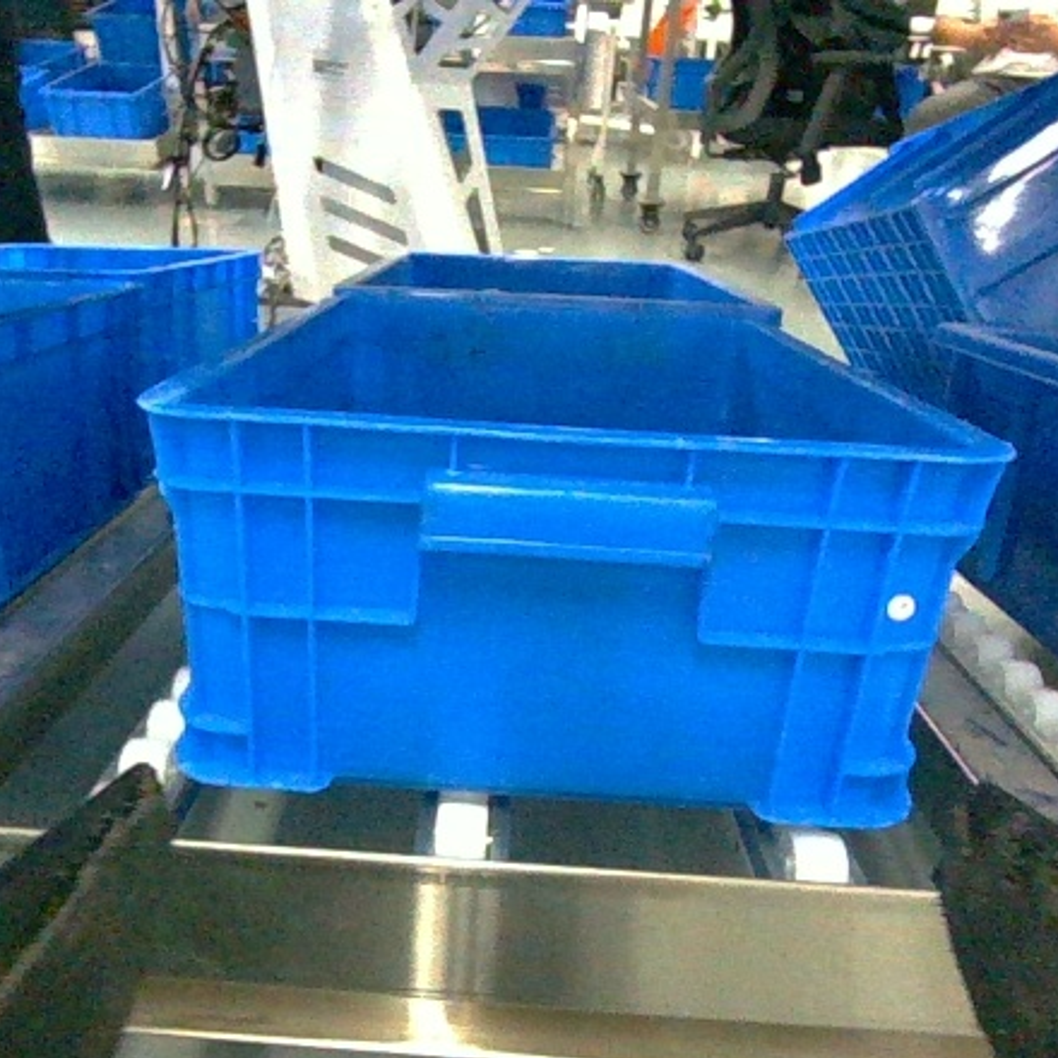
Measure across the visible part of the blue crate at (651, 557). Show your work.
True size ≈ 28.8 cm
Endpoints: (175, 525), (948, 577)
Size in pixels = √((948 − 175)² + (577 − 525)²) = 775 px
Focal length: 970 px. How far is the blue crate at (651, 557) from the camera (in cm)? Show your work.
Depth = focal length × true size ÷ size in pixels = 970 × 28.8 ÷ 775 = 36.0 cm
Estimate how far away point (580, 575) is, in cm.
35.8
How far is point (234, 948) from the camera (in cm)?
35.7
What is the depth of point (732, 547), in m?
0.354
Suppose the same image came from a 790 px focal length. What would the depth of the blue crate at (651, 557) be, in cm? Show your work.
Depth = focal length × true size ÷ size in pixels = 790 × 28.8 ÷ 775 = 29.4 cm
